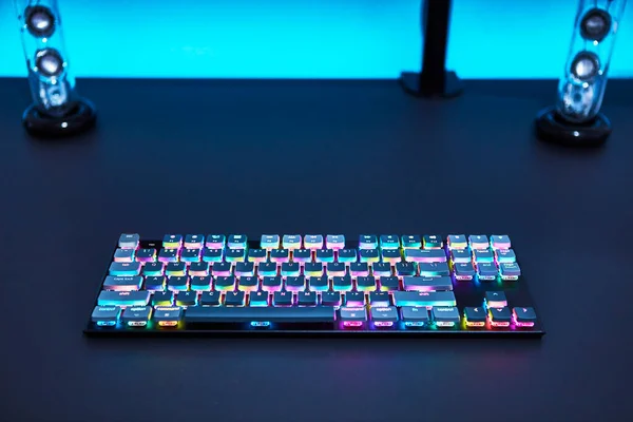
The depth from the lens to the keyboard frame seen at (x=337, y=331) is 84.4 cm.
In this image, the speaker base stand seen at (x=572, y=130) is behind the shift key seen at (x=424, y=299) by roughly 25.9 cm.
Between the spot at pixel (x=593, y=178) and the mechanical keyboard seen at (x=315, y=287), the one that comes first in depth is the mechanical keyboard seen at (x=315, y=287).
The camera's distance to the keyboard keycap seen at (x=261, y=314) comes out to 85.3 cm.
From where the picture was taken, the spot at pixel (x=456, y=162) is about 110.0 cm away.
